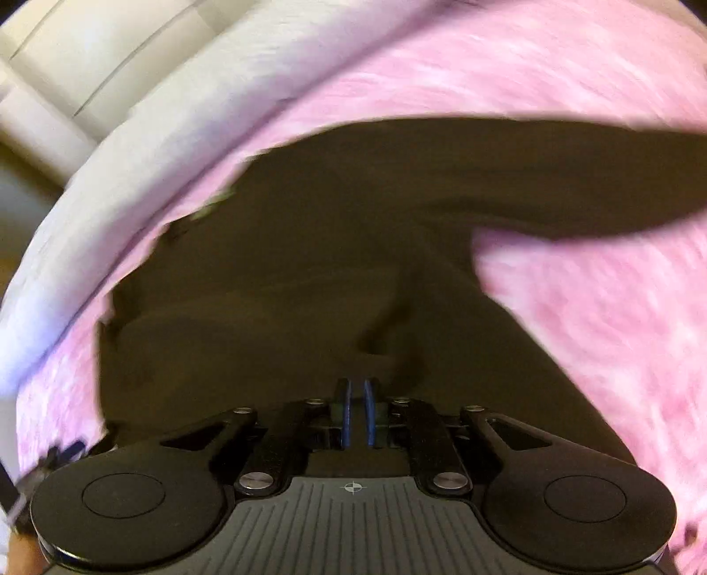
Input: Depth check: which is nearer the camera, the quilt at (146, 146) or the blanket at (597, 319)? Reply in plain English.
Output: The blanket is the nearer one.
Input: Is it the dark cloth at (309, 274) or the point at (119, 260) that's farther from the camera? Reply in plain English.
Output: It's the point at (119, 260).
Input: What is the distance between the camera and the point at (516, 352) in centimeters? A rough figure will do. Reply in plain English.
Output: Roughly 19 cm.
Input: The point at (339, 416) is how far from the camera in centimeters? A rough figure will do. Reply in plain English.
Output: 10 cm from the camera.
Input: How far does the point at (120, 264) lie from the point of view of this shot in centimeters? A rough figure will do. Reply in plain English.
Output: About 46 cm.
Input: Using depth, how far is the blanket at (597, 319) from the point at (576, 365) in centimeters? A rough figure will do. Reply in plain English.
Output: About 4 cm, straight-line.
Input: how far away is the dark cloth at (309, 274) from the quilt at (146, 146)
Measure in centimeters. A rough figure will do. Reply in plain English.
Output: I get 41 cm.
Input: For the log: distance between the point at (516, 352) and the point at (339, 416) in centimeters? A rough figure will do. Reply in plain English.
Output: Around 15 cm, point to point.
